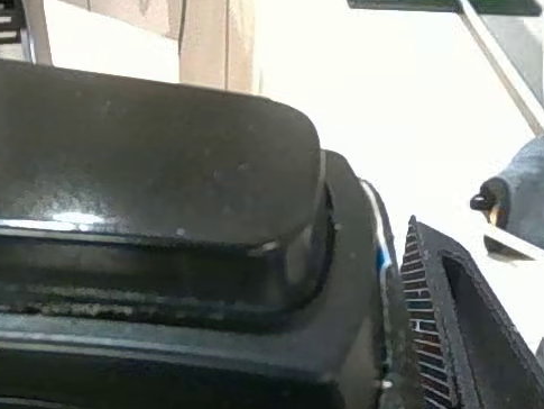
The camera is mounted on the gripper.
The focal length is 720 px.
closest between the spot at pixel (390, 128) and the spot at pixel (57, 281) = spot at pixel (57, 281)
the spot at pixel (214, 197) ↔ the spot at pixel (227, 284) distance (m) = 0.009
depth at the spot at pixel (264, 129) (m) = 0.078
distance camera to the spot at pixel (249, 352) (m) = 0.059
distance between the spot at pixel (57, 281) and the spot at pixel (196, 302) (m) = 0.012
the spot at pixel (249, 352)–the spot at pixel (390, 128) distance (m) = 0.677
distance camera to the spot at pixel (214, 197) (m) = 0.066
